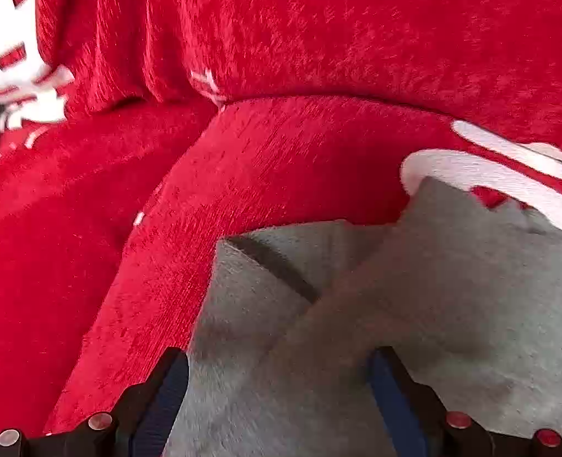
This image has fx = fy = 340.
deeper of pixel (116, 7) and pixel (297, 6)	pixel (116, 7)
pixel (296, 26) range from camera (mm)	158
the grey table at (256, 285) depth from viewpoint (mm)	not in this picture
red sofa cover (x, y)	(341, 3)
